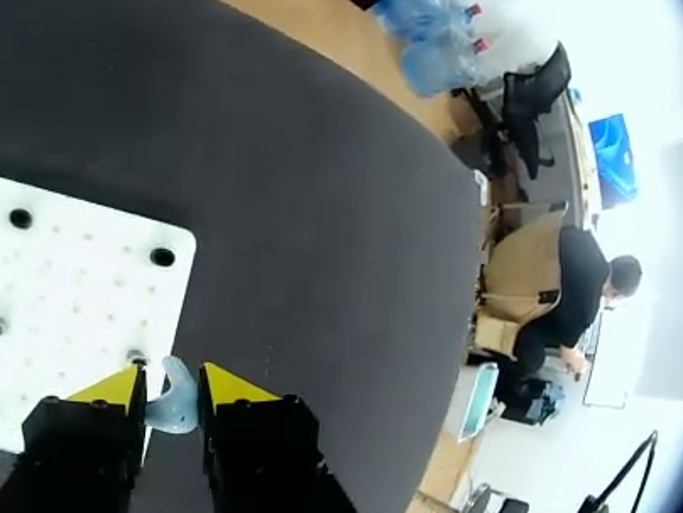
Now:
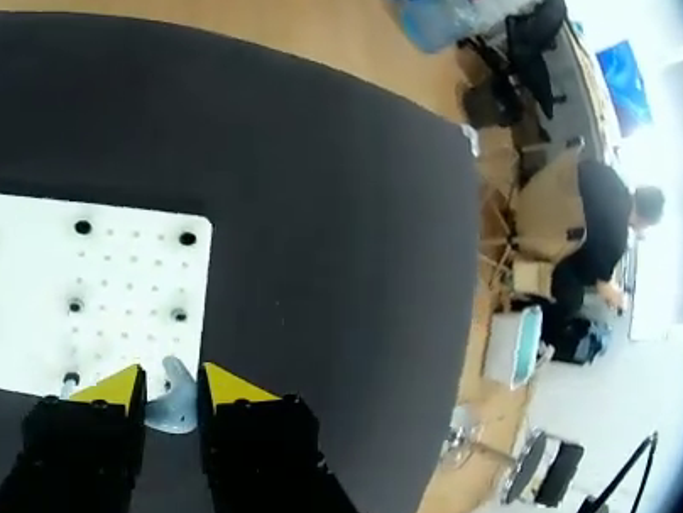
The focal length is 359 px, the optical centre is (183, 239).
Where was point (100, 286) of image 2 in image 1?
[35, 303]
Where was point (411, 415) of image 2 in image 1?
[383, 479]
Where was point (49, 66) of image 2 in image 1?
[24, 6]
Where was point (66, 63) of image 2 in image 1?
[46, 5]
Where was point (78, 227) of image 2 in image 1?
[14, 217]
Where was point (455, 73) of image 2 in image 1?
[445, 121]
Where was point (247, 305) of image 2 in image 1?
[226, 351]
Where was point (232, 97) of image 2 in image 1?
[244, 83]
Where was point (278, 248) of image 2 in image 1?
[273, 282]
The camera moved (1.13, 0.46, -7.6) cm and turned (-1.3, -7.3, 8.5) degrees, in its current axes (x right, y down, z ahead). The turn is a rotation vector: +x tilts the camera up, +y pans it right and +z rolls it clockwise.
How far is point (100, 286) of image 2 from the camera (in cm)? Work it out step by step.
Same point in image 1: (35, 303)
Lens distortion: too large to triangulate
Depth ≈ 26.6 cm
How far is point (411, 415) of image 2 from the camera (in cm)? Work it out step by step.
Same point in image 1: (383, 479)
Lens distortion: too large to triangulate
Depth ≈ 32.2 cm
